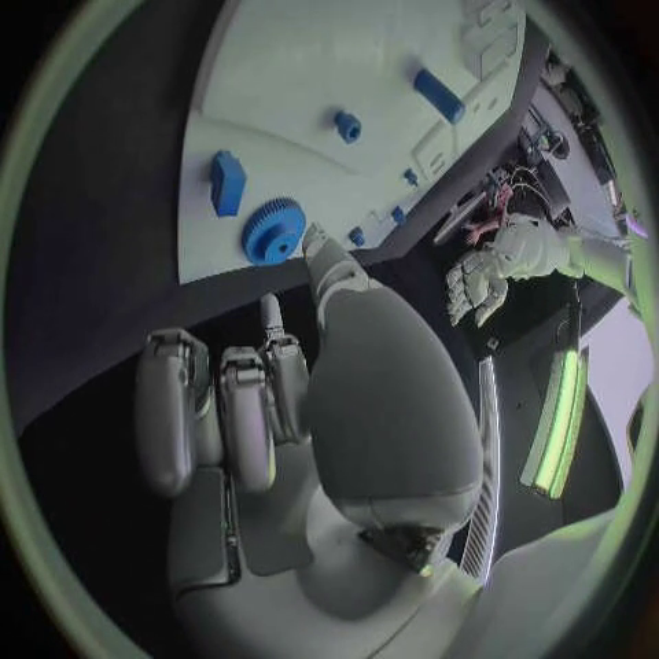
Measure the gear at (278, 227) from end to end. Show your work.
Real size ≈ 5.9 cm
Edges: (247, 259), (300, 206)
Size in the image = √((300 − 247)² + (259 − 206)²) = 75 px
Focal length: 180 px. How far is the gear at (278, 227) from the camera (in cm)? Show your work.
Distance = focal length × real size ÷ size in the image = 180 × 5.9 ÷ 75 = 14.2 cm
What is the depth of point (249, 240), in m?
0.134
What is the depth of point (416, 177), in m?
0.200
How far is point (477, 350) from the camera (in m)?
1.971
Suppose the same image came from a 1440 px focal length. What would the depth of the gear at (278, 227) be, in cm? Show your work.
Distance = focal length × real size ÷ size in the image = 1440 × 5.9 ÷ 75 = 113.3 cm
